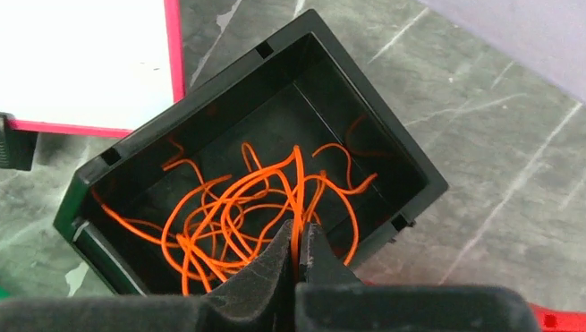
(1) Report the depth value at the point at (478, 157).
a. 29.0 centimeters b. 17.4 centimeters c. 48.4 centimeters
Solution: a.
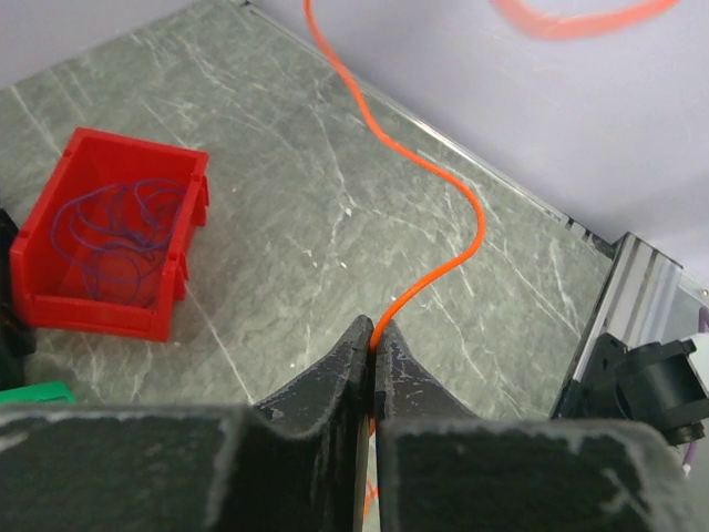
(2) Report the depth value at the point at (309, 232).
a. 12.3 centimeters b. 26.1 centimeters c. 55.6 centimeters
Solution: c.
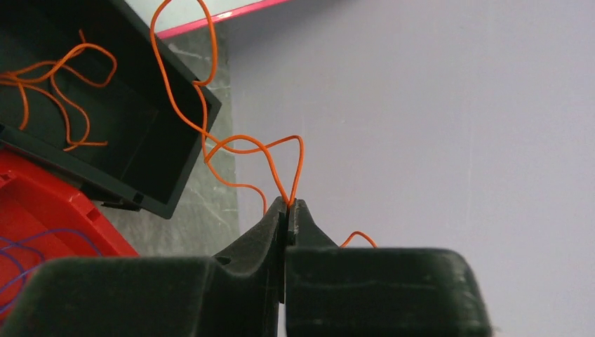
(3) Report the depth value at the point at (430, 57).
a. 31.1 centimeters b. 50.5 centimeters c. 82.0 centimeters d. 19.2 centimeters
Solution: a.
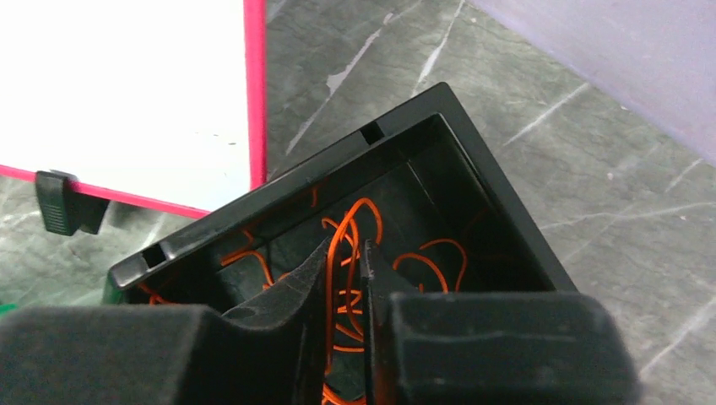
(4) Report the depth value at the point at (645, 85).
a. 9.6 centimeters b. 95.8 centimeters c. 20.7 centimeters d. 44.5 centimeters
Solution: c.
